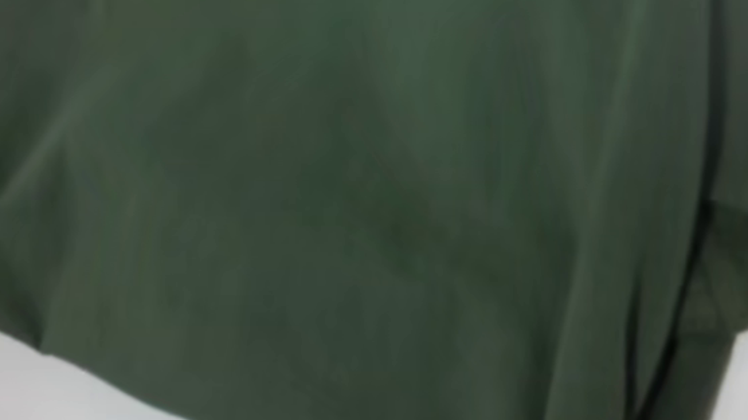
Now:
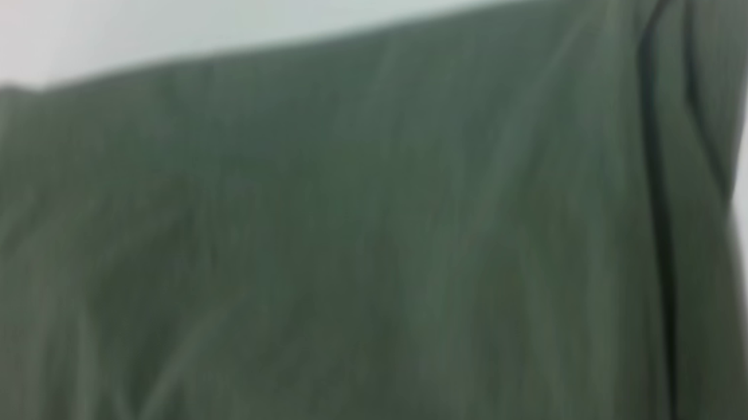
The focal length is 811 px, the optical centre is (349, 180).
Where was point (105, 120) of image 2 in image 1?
out of view
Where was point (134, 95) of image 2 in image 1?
out of view
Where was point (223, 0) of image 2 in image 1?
out of view
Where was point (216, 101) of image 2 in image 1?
out of view
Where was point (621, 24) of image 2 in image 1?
out of view
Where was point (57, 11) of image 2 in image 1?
out of view
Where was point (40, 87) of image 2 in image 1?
out of view
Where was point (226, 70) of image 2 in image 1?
out of view
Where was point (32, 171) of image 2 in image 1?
out of view
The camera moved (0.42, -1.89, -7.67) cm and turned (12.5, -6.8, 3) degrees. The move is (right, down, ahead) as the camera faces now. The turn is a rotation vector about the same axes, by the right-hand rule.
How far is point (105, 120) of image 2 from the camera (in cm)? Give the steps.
Match in image 1: out of view, so can't triangulate
Estimated depth ≈ 53.1 cm
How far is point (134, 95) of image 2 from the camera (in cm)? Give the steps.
Match in image 1: out of view, so can't triangulate
Estimated depth ≈ 51.8 cm
